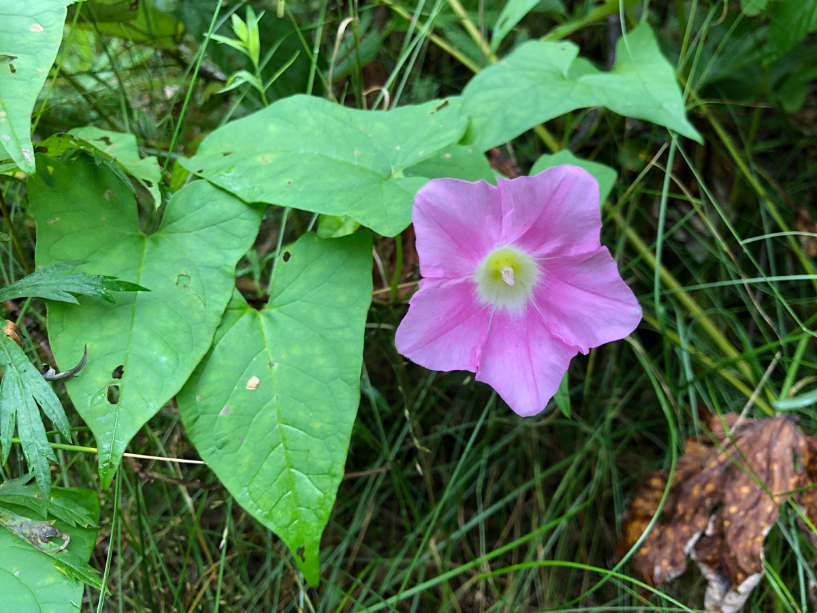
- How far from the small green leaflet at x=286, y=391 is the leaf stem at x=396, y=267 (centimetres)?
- 4.7 cm.
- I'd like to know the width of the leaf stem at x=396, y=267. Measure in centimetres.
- 0.2 cm.
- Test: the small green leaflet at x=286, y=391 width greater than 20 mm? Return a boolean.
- True
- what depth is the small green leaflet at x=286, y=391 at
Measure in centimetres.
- 17.3 cm.
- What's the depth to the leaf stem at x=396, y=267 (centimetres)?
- 20.3 cm.
